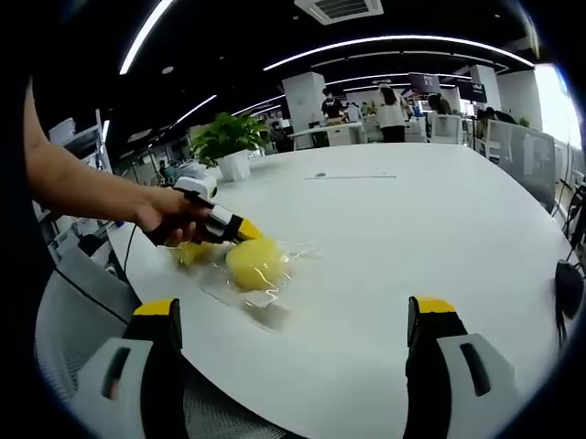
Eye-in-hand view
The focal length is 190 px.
From the camera's viewpoint, the closer of the spot at pixel 141,275 and the rounded yellow block @ 255,263 is the rounded yellow block @ 255,263.
The spot at pixel 212,206 and the spot at pixel 282,60 differ in depth, and the closer of them is the spot at pixel 212,206.
The spot at pixel 459,241 lies at roughly 8.3 inches from the camera.
The camera's distance to the spot at pixel 245,172 comes out to 35.0 inches.
In the real scene, the rounded yellow block @ 255,263 and the spot at pixel 141,275 are separated by 12.8 inches, point to point.
